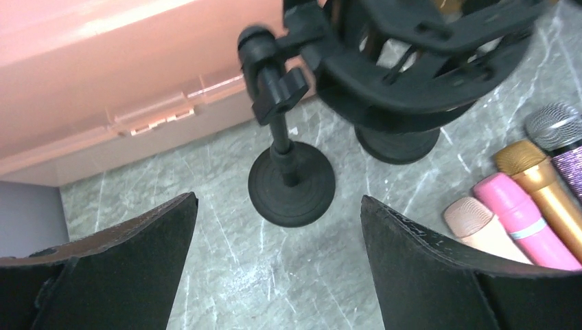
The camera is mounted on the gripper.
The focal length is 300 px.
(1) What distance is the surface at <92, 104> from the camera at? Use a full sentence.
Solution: The scene depth at the surface at <92, 104> is 26.5 cm.
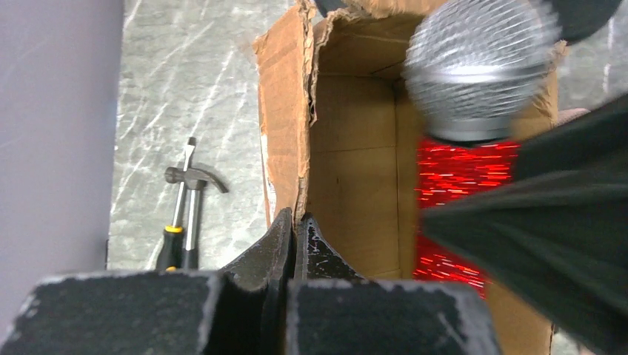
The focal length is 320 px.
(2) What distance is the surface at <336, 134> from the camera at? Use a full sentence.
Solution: The scene depth at the surface at <336, 134> is 26.3 cm.
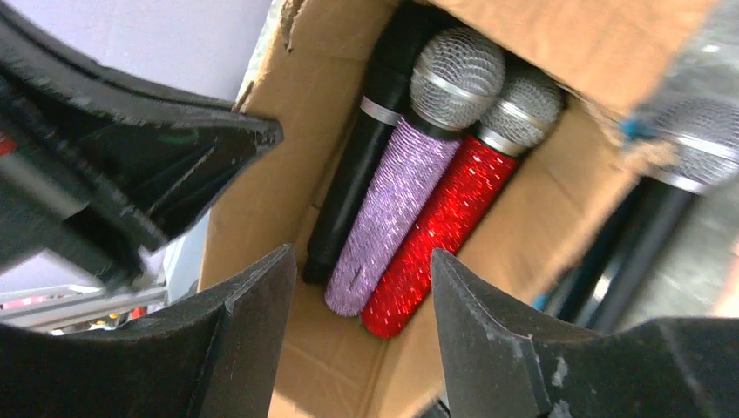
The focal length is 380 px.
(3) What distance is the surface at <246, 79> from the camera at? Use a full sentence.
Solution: The scene depth at the surface at <246, 79> is 18.4 cm.
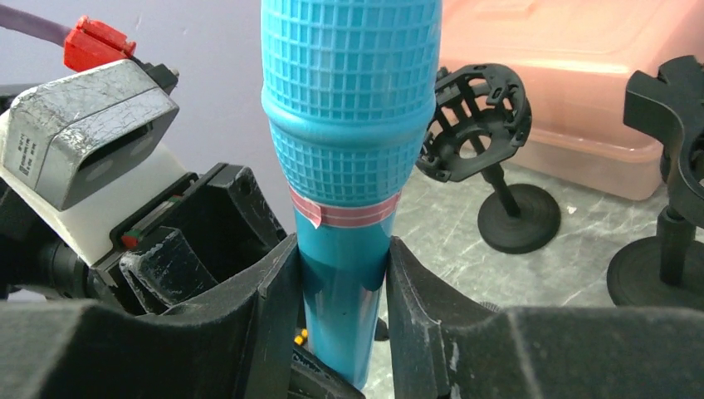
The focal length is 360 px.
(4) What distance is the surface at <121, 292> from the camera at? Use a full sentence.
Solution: The scene depth at the surface at <121, 292> is 14.4 cm.
